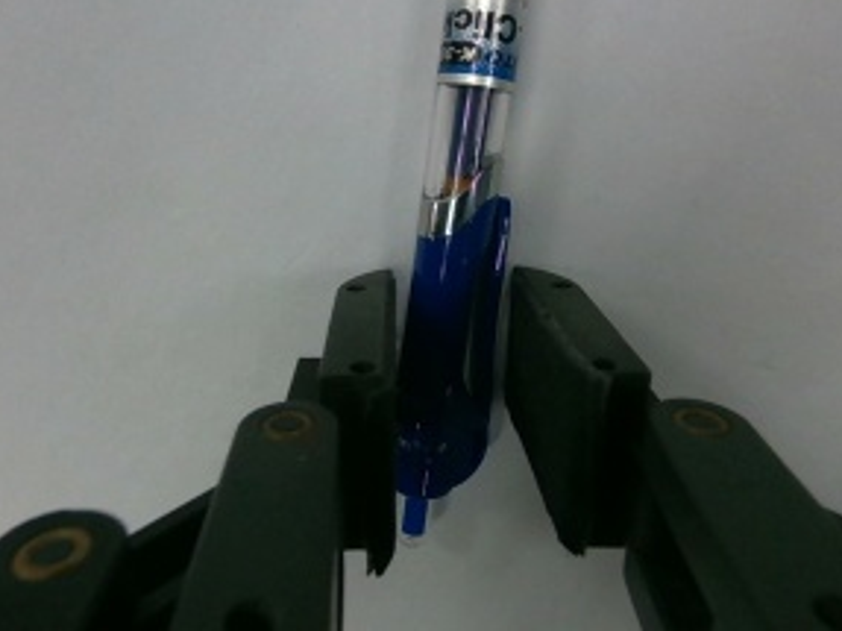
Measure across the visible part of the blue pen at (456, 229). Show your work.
Physical size ~ 1.3 cm
Edges: (419, 226), (507, 235)
Size in the image = sqrt((507 - 419)**2 + (235 - 226)**2) = 88 px
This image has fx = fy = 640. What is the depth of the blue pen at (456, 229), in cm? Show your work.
Depth = focal length * physical size / size in the image = 640 * 1.3 / 88 = 9.5 cm
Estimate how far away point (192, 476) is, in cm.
11.9
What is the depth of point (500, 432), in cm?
11.0
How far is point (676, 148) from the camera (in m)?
0.103
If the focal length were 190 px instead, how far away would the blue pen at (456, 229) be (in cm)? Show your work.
Depth = focal length * physical size / size in the image = 190 * 1.3 / 88 = 2.8 cm
